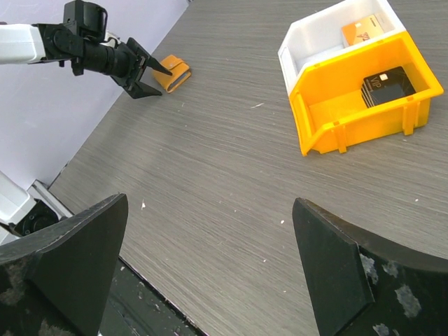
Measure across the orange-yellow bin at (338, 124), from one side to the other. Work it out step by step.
Real size ~ 13.0 cm
Edge pixels: (347, 53), (378, 137)
Apparent size = sqrt((378 - 347)**2 + (137 - 53)**2) = 90 px
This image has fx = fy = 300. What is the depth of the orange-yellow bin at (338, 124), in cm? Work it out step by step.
Depth = focal length * real size / apparent size = 300 * 13.0 / 90 = 43.3 cm
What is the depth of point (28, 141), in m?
0.75
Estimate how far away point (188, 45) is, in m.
0.79
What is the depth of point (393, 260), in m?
0.07
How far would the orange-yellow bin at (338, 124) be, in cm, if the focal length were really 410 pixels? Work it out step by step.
Depth = focal length * real size / apparent size = 410 * 13.0 / 90 = 59.2 cm
